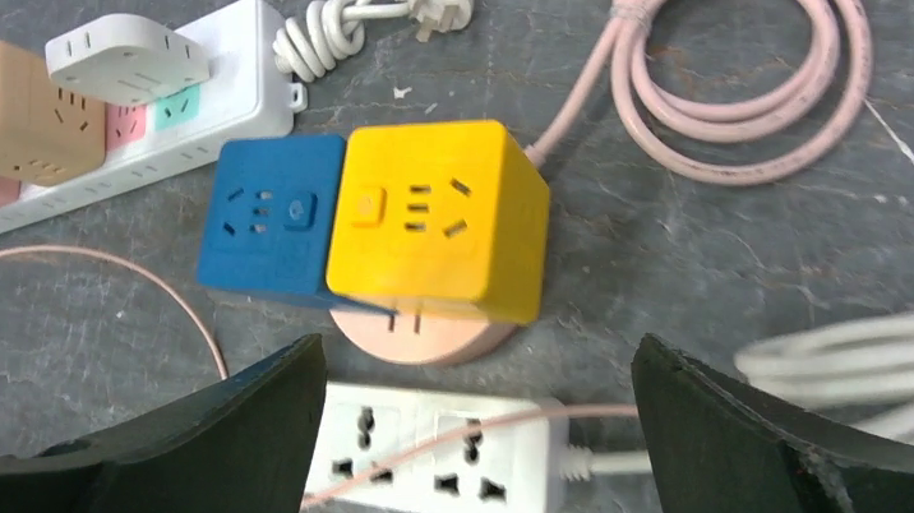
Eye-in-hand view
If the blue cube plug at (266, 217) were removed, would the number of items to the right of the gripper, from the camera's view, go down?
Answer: no
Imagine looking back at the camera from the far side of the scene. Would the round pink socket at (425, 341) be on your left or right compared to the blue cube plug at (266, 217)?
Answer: left
